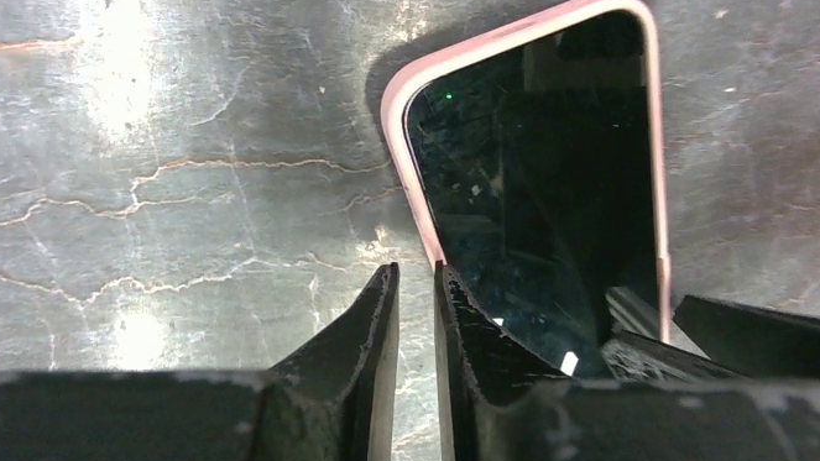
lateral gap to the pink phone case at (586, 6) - 0.04m right
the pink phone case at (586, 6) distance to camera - 0.14m
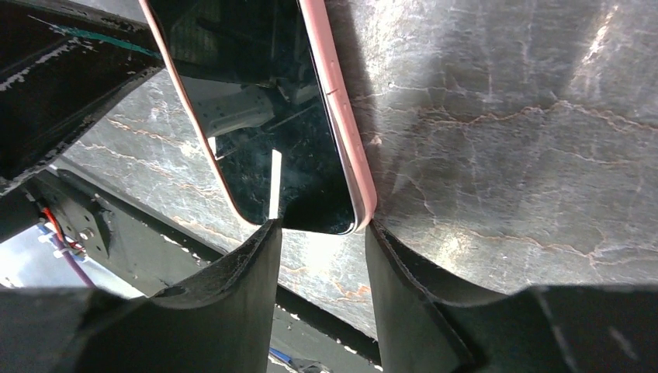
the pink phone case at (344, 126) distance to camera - 0.12m
